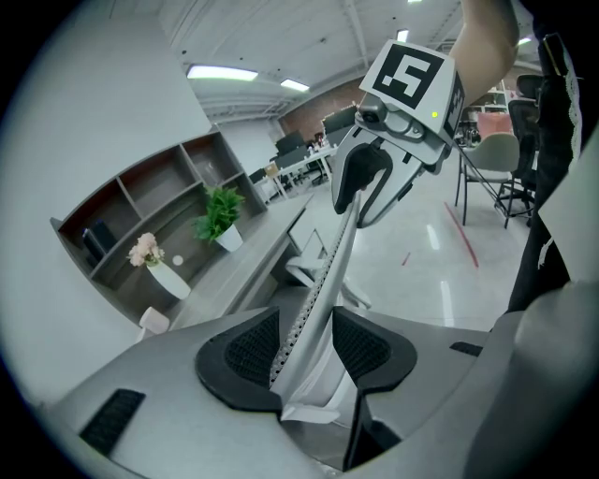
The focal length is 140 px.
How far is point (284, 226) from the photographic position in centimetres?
57.0

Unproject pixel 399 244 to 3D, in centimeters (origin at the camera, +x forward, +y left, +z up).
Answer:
(105.5, -82.0, -4.4)

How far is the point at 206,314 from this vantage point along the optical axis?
1.107ft

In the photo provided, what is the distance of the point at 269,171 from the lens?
2.970m

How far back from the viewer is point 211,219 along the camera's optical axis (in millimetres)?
515

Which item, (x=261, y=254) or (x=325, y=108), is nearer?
(x=261, y=254)

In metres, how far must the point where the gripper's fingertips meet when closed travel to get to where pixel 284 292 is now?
0.802

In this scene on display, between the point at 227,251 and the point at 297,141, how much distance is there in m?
2.629

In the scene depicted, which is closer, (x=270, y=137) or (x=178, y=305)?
(x=178, y=305)

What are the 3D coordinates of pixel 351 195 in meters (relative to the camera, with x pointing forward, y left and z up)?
(0.180, -0.067, 0.060)

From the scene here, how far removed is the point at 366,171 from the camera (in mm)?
176

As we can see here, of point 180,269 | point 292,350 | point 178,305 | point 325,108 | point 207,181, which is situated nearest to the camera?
point 292,350

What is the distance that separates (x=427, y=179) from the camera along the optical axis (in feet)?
5.185

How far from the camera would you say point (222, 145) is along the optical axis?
0.663 meters

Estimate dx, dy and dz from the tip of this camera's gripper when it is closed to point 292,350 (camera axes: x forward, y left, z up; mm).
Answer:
(-40, 13, -11)

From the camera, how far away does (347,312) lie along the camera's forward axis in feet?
0.268

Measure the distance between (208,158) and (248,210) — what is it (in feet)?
1.318

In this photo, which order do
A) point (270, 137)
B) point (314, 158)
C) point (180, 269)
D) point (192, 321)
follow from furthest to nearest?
point (270, 137)
point (314, 158)
point (180, 269)
point (192, 321)

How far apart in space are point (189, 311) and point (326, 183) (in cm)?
344.0

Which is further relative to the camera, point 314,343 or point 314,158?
point 314,158

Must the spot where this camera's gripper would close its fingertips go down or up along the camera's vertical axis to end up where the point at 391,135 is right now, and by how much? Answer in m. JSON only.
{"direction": "up", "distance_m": 0.159}

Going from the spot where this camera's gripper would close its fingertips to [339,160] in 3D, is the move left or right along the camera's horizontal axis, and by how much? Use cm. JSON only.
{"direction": "right", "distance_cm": 4.0}

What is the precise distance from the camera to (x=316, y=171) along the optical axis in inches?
158.07

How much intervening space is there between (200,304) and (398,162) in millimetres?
594

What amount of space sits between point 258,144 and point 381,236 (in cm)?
470.7

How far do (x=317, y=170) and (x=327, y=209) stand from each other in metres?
2.327

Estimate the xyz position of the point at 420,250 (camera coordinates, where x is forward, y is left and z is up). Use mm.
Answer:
(905, -921, -84)
